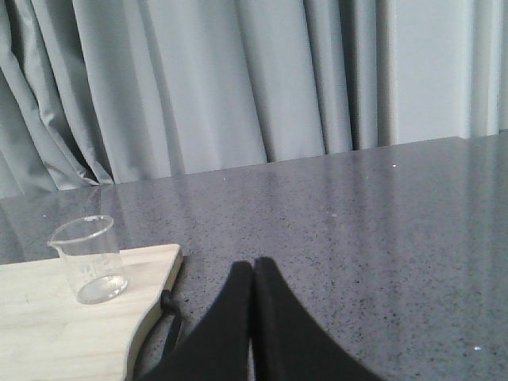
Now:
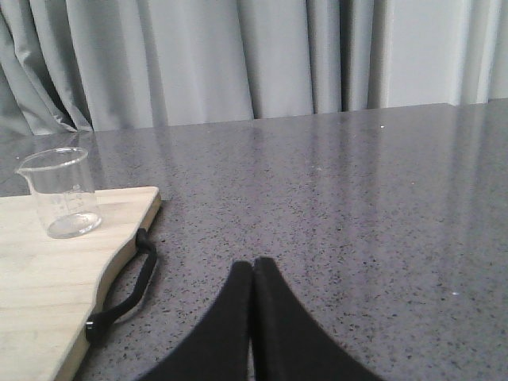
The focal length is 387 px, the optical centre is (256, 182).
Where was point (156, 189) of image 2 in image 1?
[178, 246]
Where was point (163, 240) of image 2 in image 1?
[187, 299]
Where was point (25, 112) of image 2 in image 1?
[49, 169]
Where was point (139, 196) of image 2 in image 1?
[161, 255]
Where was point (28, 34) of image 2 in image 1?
[51, 99]
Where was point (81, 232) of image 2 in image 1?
[109, 297]
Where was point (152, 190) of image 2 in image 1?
[173, 248]
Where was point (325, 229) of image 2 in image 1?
[344, 282]
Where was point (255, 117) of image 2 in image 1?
[268, 160]
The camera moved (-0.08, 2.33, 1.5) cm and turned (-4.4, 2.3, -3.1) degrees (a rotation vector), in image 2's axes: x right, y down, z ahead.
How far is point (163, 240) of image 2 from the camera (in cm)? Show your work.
Match in image 1: (187, 299)
Lens distortion: small
With the camera's turn undone = (187, 299) rotated by (4.4, -2.3, 3.1) degrees = (167, 264)
Disparity in y = 264 - 240 = 24 px
Pixels from centre = 264 - 182 = 82 px
Depth = (focal length * move down - pixels from centre * move ahead) / disparity = (387 * 2.33 - 82 * 1.5) / 24 = (901.71 - 123) / 24 = 778.71 / 24 = 32.4 cm
